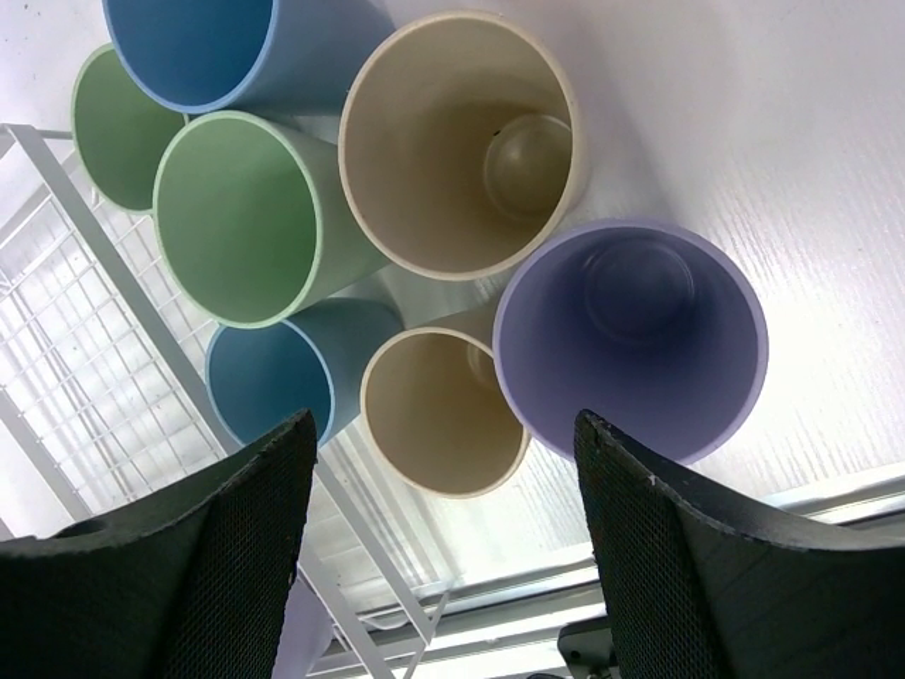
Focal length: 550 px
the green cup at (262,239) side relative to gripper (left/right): Left
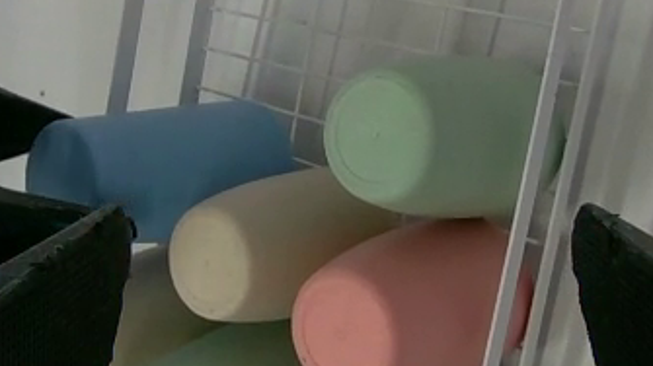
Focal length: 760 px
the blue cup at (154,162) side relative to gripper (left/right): Left
